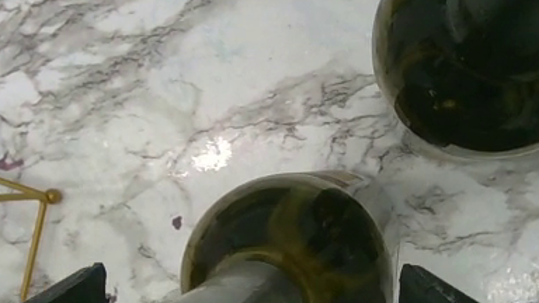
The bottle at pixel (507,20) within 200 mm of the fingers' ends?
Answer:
Yes.
